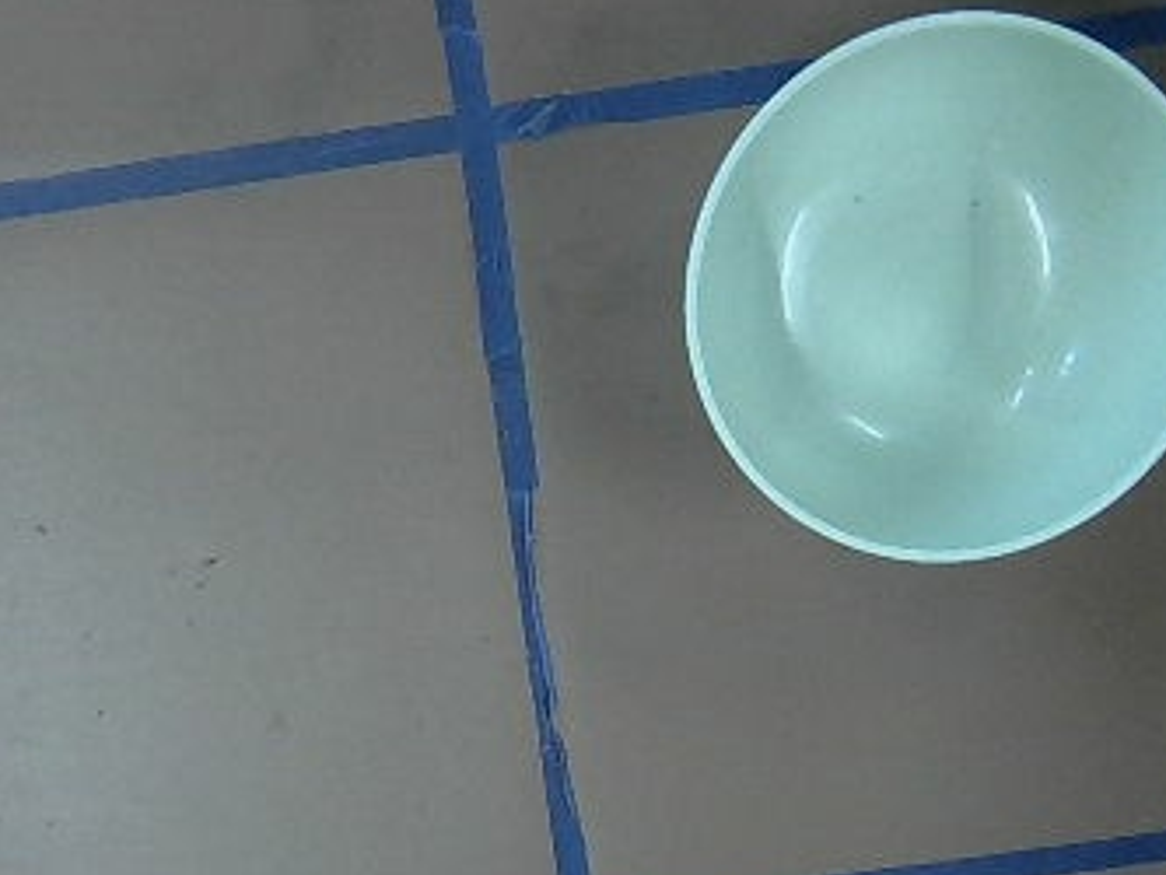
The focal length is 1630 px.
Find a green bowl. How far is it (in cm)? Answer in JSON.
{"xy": [961, 264], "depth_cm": 45.4}
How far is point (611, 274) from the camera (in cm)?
45.9
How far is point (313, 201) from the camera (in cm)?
45.4
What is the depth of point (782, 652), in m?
0.48
